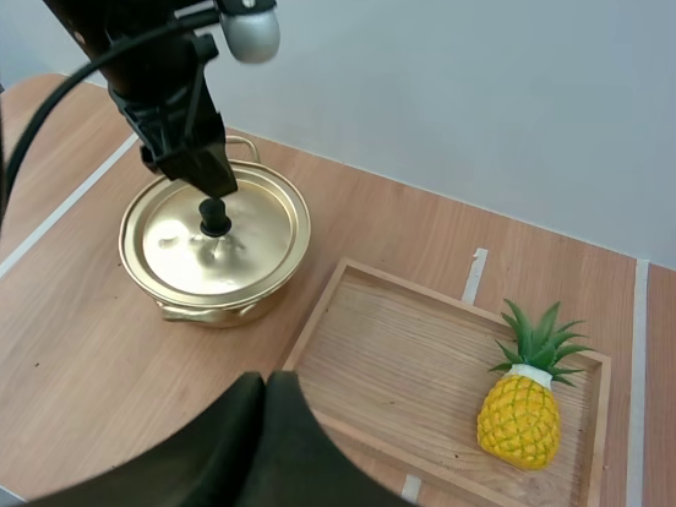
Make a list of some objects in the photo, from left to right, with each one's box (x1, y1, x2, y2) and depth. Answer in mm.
gold metal pot: [119, 136, 311, 327], 399 mm
yellow toy pineapple: [478, 300, 590, 470], 343 mm

